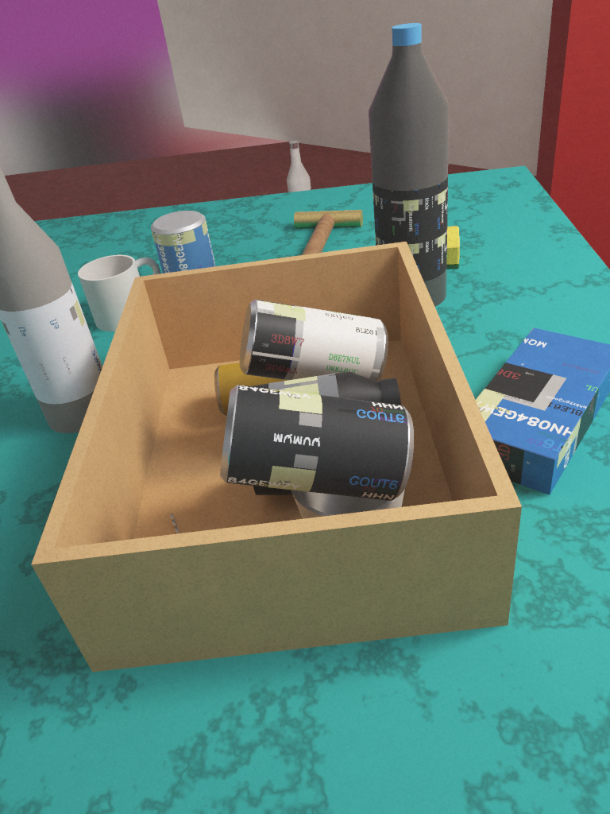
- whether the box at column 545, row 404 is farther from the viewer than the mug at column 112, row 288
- no
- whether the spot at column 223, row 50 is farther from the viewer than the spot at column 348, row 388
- yes
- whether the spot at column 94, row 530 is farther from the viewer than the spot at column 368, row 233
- no
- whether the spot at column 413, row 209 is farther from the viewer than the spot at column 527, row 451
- yes
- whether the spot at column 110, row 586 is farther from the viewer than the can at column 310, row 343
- no
